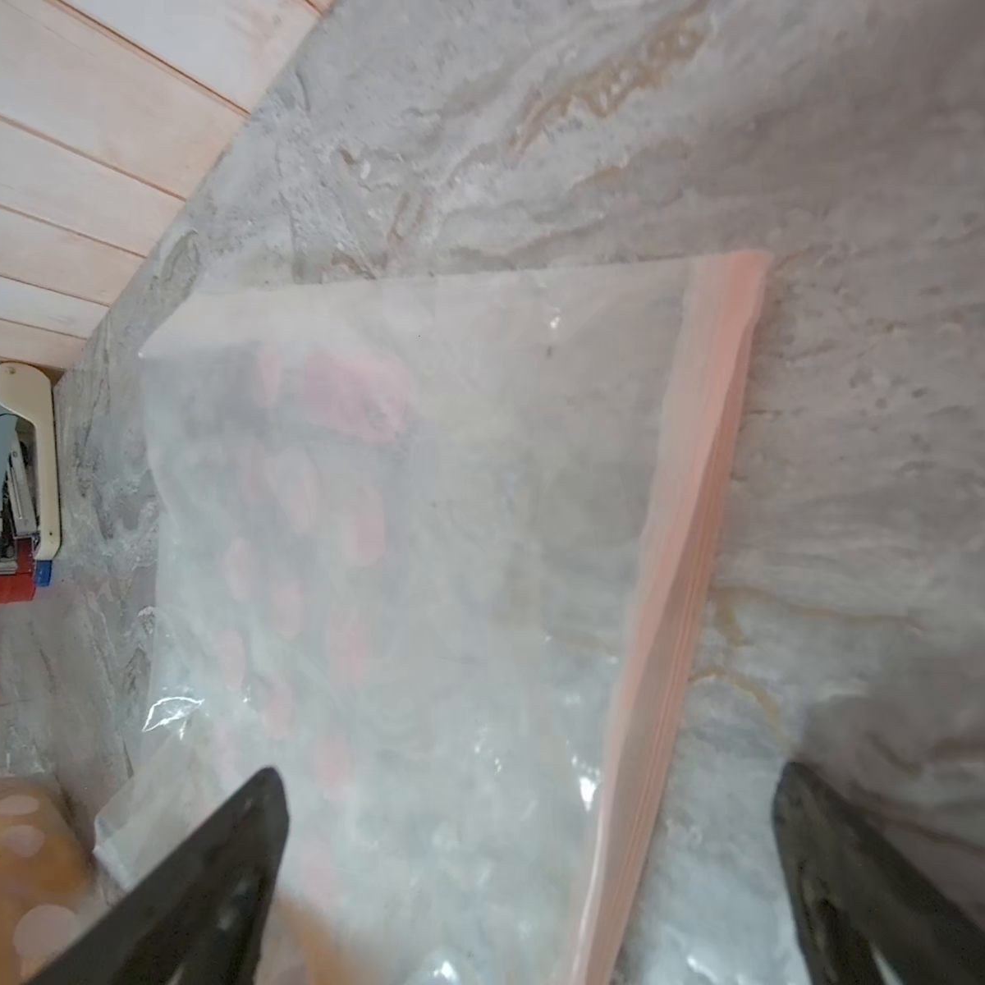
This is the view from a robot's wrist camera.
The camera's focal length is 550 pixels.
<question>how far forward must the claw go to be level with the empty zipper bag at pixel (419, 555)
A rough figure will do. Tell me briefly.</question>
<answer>About 75mm.</answer>
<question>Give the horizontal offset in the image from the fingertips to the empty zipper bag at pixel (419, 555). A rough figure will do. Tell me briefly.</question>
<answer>It's 36mm to the left.</answer>
